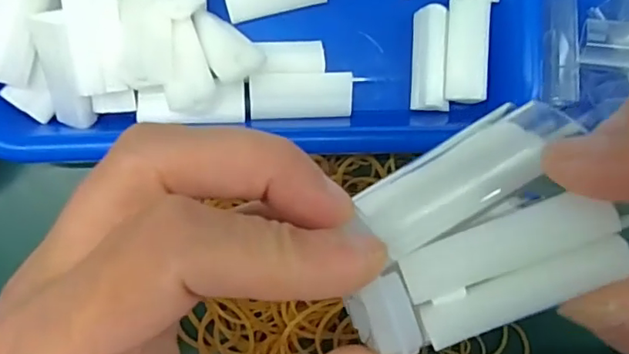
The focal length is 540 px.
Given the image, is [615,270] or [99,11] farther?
[99,11]

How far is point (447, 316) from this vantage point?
118 millimetres

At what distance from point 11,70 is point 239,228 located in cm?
16.5

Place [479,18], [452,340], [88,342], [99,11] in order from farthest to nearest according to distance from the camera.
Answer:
[479,18], [99,11], [452,340], [88,342]

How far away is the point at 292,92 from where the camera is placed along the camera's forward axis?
0.791ft

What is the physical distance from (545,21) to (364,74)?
0.273 feet

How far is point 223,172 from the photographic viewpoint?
113 millimetres

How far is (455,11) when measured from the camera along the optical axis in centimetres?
24.5

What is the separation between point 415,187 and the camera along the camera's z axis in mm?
129

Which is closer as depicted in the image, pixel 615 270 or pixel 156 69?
pixel 615 270

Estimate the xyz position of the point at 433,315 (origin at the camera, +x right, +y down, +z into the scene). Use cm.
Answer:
(2.6, 3.0, 11.7)

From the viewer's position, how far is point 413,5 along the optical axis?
0.253m

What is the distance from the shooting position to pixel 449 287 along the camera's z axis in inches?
4.61

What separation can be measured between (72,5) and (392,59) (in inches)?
5.41

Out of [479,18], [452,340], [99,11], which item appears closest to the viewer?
[452,340]

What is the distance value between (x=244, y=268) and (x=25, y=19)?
0.171 meters

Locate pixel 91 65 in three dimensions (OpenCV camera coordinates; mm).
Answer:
(-86, -43, 211)

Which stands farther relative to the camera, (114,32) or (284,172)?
(114,32)

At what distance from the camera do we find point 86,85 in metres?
0.211

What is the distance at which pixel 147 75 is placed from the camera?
0.707 ft

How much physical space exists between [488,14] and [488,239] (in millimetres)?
159

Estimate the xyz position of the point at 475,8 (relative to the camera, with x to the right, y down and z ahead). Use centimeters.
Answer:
(7.3, -7.6, 24.3)

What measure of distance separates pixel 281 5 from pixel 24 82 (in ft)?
0.369
